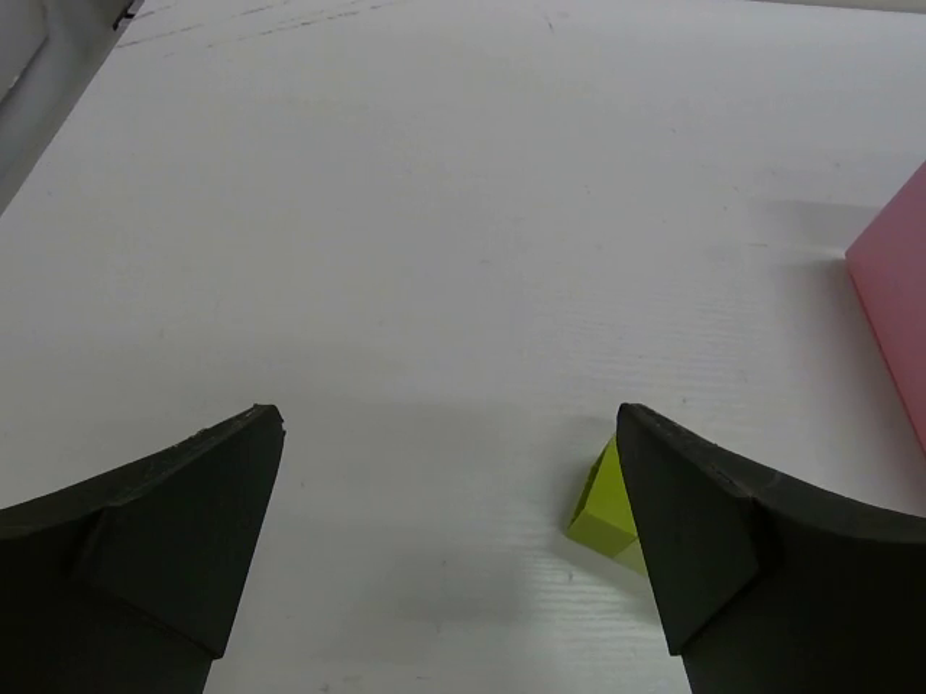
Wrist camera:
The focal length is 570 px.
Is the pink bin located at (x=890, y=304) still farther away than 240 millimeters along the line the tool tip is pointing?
No.
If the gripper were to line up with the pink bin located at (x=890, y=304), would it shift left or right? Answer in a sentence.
The pink bin located at (x=890, y=304) lies to the gripper's right.
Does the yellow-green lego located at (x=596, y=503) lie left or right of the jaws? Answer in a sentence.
The yellow-green lego located at (x=596, y=503) lies to the gripper's right.
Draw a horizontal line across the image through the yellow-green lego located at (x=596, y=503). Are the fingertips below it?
No.
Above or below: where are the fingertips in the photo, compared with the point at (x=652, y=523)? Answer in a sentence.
In the photo, the fingertips are above the point at (x=652, y=523).
